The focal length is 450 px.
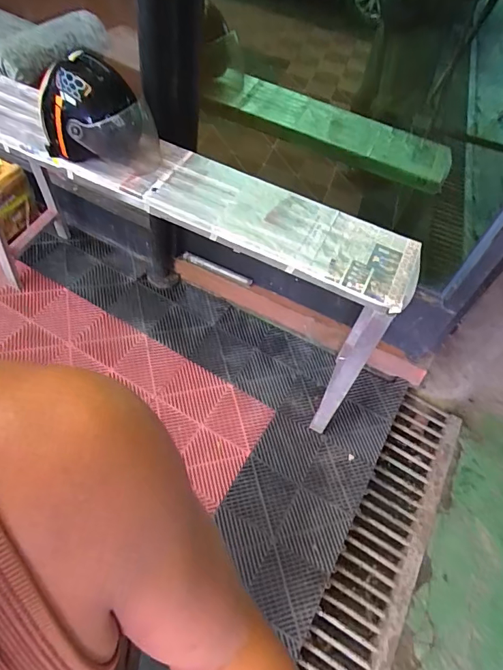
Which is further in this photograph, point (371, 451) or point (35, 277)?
point (35, 277)

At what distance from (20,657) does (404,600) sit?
1.41 m

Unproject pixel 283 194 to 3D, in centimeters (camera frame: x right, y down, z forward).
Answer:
(8.7, -37.9, 120.7)

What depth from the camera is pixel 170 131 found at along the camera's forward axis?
1679 mm

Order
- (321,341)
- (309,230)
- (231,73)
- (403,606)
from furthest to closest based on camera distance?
(321,341) → (231,73) → (403,606) → (309,230)

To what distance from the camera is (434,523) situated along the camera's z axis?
4.784 ft

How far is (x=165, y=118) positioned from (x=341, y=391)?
116.9 centimetres

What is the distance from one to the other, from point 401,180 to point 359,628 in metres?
1.33

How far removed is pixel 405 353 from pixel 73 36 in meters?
1.74

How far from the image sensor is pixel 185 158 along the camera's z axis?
4.116 feet

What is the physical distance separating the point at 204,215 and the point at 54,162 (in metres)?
0.44

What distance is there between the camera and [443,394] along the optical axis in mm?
1715

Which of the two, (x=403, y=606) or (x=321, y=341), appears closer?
(x=403, y=606)

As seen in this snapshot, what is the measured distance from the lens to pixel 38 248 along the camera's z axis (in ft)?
6.17

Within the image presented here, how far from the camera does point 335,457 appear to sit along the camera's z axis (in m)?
1.52

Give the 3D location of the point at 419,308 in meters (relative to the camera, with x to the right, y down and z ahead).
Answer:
(0.547, -0.088, 1.459)

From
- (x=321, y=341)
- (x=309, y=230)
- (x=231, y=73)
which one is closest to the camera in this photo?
(x=309, y=230)

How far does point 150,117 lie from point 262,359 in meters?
0.90

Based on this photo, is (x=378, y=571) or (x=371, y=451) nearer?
(x=378, y=571)

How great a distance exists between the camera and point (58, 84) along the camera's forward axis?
1098 mm

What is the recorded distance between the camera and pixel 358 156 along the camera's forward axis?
1383 millimetres

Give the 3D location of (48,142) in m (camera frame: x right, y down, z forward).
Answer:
(-0.546, -0.518, 1.205)

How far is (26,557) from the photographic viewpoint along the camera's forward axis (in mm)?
190
